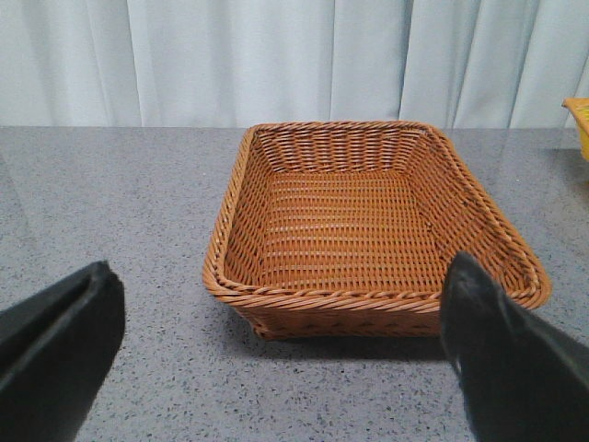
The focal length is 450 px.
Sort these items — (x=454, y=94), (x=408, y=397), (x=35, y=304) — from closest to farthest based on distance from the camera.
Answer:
(x=35, y=304) → (x=408, y=397) → (x=454, y=94)

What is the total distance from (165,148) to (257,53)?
0.207m

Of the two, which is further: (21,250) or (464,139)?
(464,139)

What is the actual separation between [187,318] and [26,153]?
0.455 m

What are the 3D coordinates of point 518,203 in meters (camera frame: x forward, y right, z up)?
(0.532, 0.261, -0.004)

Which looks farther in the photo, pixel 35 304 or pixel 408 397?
pixel 408 397

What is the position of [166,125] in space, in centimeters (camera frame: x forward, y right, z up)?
(76.2, -21.7, 12.6)

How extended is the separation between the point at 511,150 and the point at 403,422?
0.512m

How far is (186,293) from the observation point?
1.295 ft

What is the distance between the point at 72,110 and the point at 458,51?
0.625 m

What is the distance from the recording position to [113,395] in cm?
30.6

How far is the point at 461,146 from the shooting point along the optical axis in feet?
2.266

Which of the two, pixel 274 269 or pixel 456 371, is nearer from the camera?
pixel 456 371

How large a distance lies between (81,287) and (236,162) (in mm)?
400

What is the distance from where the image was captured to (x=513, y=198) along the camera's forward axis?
1.790 ft

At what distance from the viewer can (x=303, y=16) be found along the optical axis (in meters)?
0.683

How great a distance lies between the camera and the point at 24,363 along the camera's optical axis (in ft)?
0.225

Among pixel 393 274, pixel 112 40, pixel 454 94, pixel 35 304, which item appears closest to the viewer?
pixel 35 304

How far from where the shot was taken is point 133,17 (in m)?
0.672

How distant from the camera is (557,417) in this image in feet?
0.226

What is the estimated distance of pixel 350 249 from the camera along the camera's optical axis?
43.4 cm

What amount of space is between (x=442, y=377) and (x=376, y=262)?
0.394ft

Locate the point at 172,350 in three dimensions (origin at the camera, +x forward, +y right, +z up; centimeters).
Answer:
(33.9, -9.2, -11.2)
